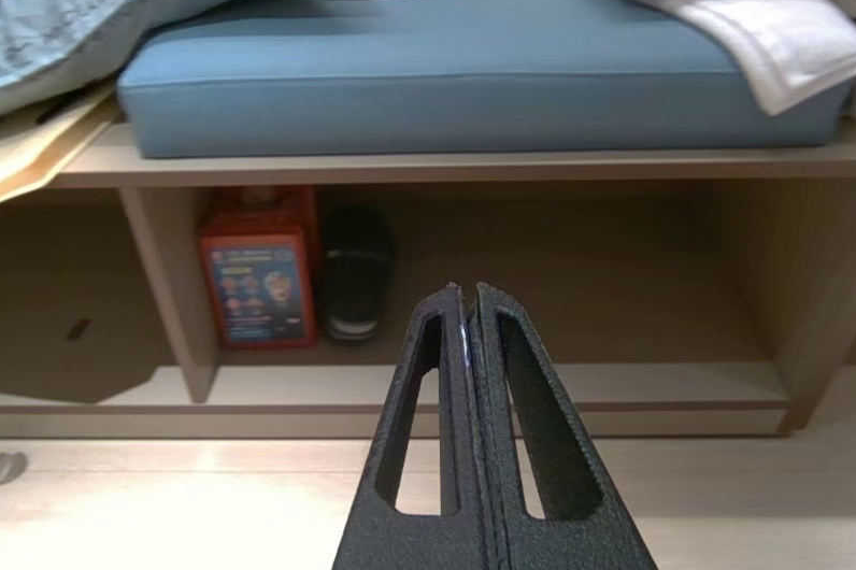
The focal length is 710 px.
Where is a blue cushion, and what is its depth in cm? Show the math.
Pixel: (515, 61)
Opposite edges: (134, 58), (722, 49)
Apparent size = sqrt((722 - 134)**2 + (58 - 49)**2) = 588 px
True size ~ 56.8 cm
Depth = focal length * true size / apparent size = 710 * 56.8 / 588 = 68.6 cm
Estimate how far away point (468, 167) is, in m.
0.695
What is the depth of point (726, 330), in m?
1.003
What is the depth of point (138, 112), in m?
0.683
